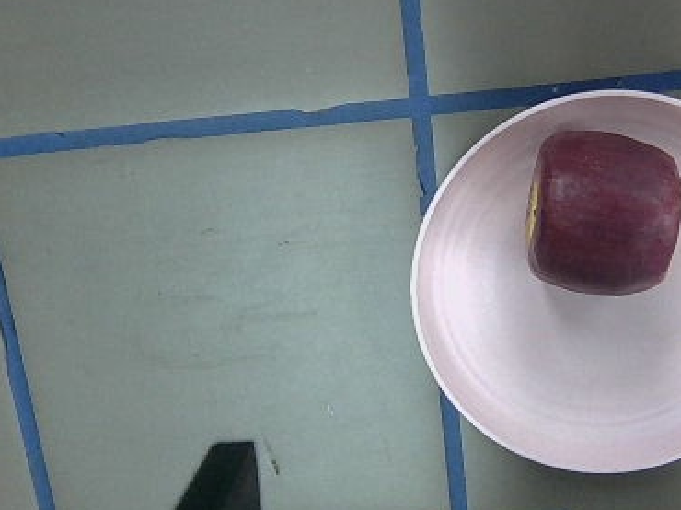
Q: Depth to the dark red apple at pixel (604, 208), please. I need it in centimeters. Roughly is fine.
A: Maybe 36 centimeters.
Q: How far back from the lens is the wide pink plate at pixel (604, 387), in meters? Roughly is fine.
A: 0.45 meters or so.
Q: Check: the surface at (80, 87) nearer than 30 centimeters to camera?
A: No.
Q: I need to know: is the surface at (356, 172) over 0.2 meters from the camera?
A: Yes.
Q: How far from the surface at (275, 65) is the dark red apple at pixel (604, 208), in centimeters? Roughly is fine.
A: About 19 centimeters apart.
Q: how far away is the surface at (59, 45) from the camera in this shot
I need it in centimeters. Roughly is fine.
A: Looks like 46 centimeters.
